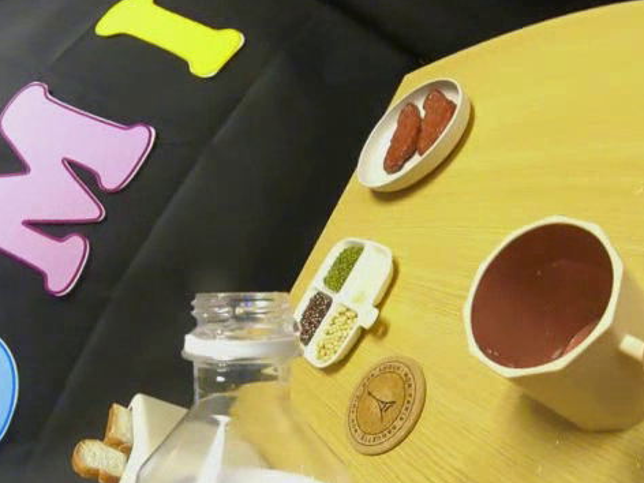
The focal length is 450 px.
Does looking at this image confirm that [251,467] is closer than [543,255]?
Yes

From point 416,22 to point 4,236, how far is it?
96.1cm

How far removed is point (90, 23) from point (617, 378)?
94.4 centimetres

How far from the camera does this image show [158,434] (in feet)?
1.117

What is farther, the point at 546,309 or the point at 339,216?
the point at 339,216

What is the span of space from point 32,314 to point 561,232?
689mm

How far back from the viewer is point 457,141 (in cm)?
52.9

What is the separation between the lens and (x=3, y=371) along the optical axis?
0.541 metres

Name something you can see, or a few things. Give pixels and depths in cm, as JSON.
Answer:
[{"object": "cream cup", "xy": [573, 324], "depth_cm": 21.9}, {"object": "round brown coaster", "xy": [386, 405], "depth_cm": 34.0}]

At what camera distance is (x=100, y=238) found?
642 millimetres

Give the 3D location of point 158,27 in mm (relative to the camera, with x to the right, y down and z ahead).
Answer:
(-281, -496, 737)

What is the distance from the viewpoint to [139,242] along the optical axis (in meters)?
0.668

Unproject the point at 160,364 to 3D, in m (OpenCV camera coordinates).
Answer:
(-0.256, 0.219, 0.649)

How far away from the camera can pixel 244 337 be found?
0.359 ft

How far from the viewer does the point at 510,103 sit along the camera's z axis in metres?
0.495

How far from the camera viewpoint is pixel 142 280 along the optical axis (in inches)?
25.98

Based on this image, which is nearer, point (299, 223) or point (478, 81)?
point (478, 81)

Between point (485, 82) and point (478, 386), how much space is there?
494 millimetres
